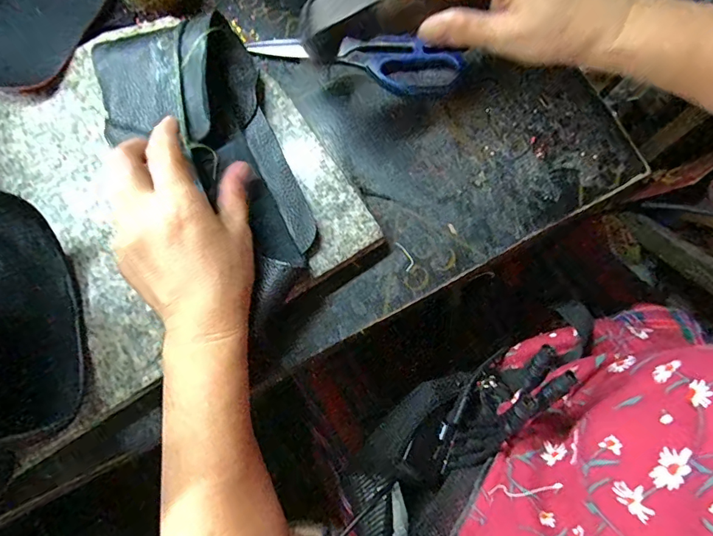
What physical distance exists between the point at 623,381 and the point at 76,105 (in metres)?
0.444

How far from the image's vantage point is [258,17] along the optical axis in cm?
40.0

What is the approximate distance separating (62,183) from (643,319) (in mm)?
528

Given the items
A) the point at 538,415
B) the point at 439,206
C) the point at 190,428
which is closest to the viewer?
the point at 190,428

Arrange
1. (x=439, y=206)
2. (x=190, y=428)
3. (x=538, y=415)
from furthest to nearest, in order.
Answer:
(x=439, y=206), (x=538, y=415), (x=190, y=428)

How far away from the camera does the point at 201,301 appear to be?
27.7 cm

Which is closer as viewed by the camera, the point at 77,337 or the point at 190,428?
the point at 190,428

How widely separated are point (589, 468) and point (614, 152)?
0.240 meters

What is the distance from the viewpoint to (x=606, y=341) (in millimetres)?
388

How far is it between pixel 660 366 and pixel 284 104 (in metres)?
0.313

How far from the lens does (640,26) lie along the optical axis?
273 mm

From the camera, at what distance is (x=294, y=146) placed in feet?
1.156

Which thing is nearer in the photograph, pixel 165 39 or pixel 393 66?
pixel 165 39

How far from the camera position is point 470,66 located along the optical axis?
1.220 feet

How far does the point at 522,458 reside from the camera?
11.27 inches

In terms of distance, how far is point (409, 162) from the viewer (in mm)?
364

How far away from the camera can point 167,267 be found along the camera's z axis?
27.8 cm

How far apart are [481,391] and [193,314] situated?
238 millimetres

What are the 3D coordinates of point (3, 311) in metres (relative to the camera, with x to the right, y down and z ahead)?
(-0.236, 0.029, 0.305)

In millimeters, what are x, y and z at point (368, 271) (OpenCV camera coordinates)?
(9, 3, 346)

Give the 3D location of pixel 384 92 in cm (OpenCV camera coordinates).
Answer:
(2.3, -14.3, 37.3)

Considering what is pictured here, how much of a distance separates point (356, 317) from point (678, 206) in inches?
33.88

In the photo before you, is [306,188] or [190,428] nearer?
[190,428]
